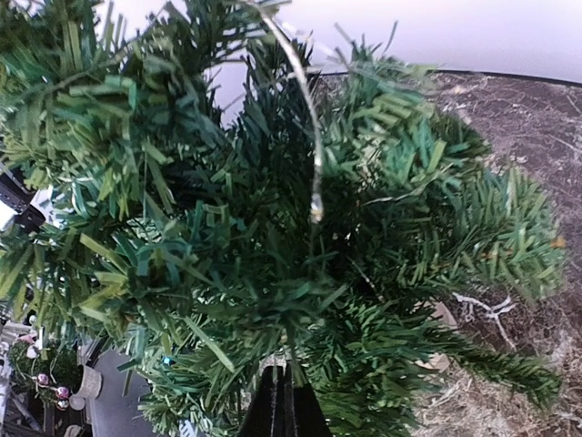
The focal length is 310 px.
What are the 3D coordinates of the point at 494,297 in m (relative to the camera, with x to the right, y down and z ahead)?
(0.227, 0.083, 0.274)

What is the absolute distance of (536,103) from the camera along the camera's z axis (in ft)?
1.103

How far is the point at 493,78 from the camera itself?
41.2 centimetres

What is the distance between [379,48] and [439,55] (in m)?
0.141

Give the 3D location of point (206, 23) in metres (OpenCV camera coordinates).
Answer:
(-0.027, -0.070, 0.094)

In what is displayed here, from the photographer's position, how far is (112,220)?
8.6cm

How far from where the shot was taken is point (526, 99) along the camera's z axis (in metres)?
0.350

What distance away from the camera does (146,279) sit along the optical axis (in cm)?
7.2

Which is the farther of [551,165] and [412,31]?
[412,31]

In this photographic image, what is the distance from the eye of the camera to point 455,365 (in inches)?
10.44

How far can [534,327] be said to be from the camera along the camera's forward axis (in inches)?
8.98

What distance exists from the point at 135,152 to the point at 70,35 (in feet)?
0.148

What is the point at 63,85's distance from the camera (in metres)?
0.070

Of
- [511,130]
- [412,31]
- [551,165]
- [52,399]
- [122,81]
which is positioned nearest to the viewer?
[122,81]

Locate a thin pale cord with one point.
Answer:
(317, 158)

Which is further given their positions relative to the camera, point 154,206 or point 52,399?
point 52,399

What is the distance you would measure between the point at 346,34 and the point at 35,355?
1097 millimetres

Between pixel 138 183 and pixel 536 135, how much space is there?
46.8 centimetres
